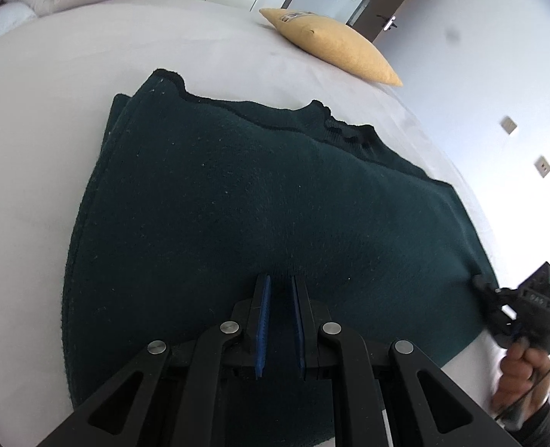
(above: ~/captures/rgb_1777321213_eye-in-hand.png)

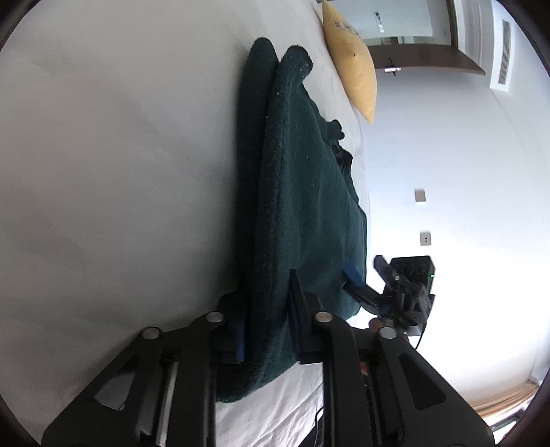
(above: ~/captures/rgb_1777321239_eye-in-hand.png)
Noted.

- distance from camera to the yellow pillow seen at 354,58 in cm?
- About 45.5cm.
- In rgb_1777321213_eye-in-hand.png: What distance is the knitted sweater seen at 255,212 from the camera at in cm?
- About 13.9cm.
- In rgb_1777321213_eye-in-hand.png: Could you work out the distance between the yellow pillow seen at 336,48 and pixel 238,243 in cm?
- About 61.9cm.
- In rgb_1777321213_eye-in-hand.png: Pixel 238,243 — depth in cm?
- About 12.7cm.
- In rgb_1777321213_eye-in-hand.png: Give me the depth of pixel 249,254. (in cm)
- About 12.7cm.
